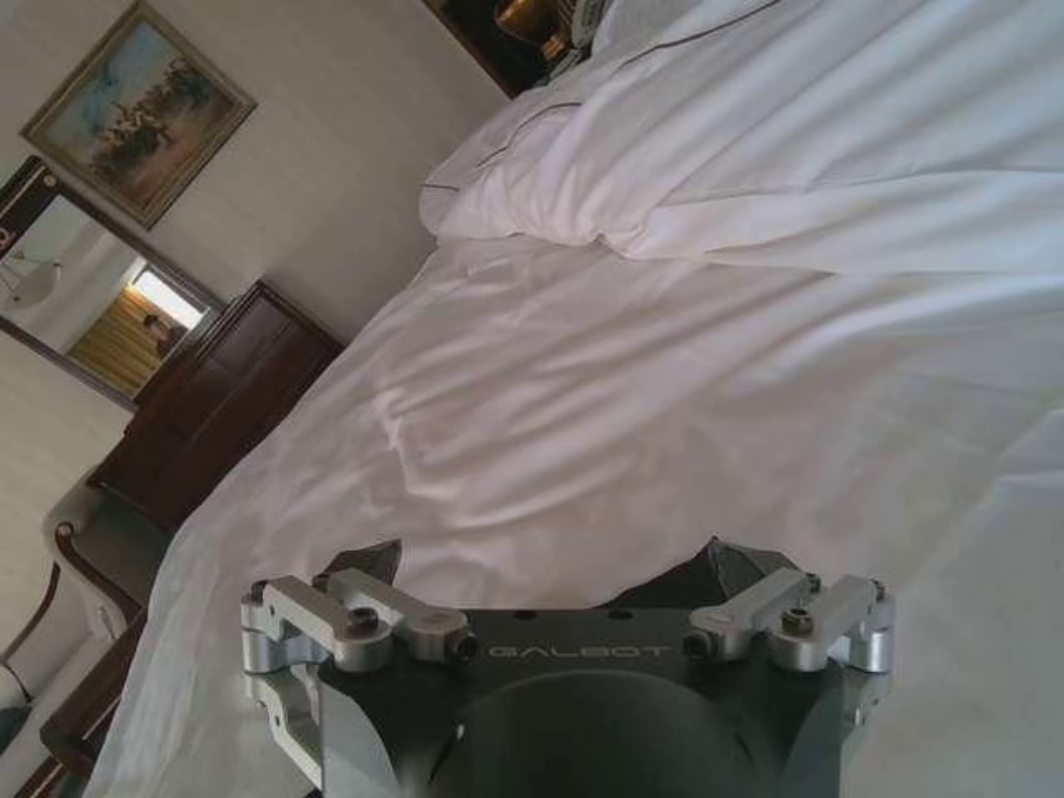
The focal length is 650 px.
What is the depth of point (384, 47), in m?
3.240
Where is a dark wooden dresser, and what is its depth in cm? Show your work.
Position in the image: (235, 381)
Edges: (123, 498), (299, 309)
Apparent size = √((299 − 123)² + (498 − 309)²) = 258 px
Physical size ≈ 115.1 cm
Distance = focal length × physical size ÷ apparent size = 650 × 115.1 ÷ 258 = 290.0 cm
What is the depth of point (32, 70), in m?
2.818
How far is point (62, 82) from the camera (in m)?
2.858
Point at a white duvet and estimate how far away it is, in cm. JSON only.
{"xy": [762, 320], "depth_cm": 42.7}
